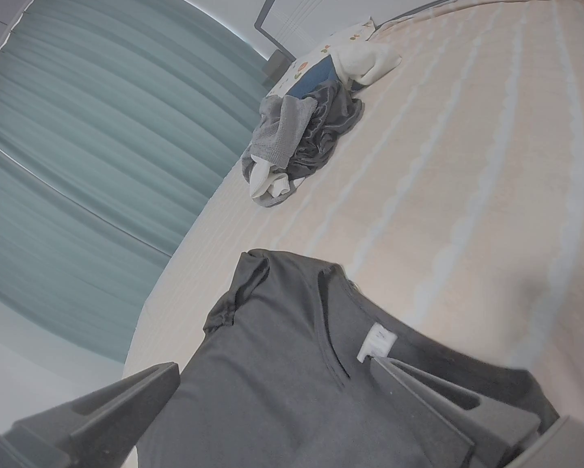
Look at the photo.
Measured from the camera, the spot at pixel (x=196, y=189) is 150.6 cm away.
The distance from the camera to the spot at pixel (x=343, y=100) is 35.8 cm.
Measured point to point, the spot at pixel (x=450, y=271) and the spot at pixel (x=112, y=177) are 184.5 cm apart.
The spot at pixel (x=450, y=271) sits 13.3 cm from the camera.
Between the spot at pixel (x=440, y=177) and the spot at pixel (x=416, y=116), the more distant from the lens is the spot at pixel (x=416, y=116).
The spot at pixel (x=86, y=158) appears at a camera distance of 107.5 cm.
The range from the camera to the spot at pixel (x=112, y=177) is 121.1 cm.
